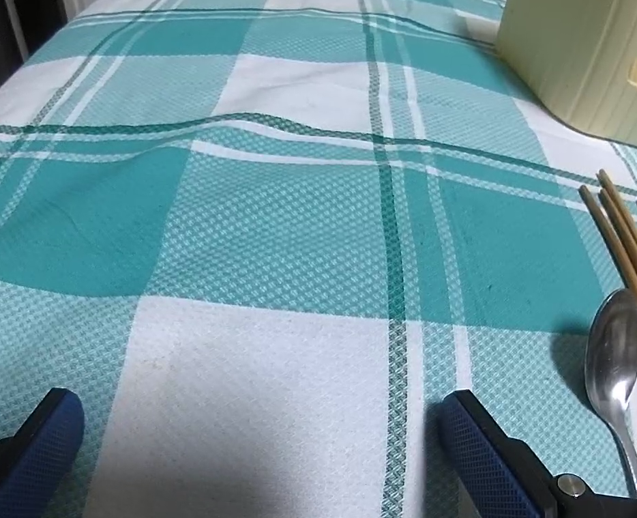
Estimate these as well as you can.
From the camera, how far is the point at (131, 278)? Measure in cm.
About 12.7 cm
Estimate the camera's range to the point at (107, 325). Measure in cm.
About 11.6 cm
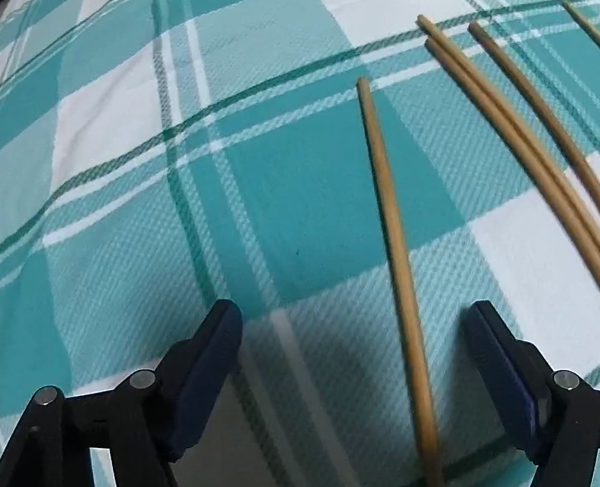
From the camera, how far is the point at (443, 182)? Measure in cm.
About 13.0 cm
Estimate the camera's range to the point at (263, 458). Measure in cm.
About 11.3 cm
